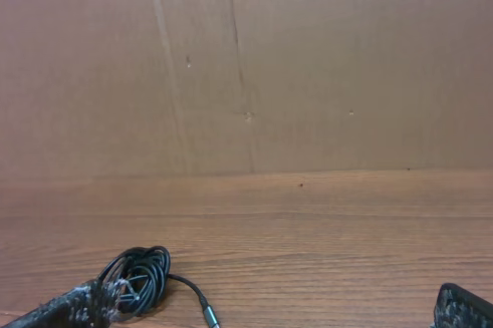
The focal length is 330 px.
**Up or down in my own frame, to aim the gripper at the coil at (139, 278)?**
Move down.

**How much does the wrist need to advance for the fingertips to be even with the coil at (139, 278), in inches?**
That'd be 7.9 inches.

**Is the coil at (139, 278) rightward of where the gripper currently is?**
no

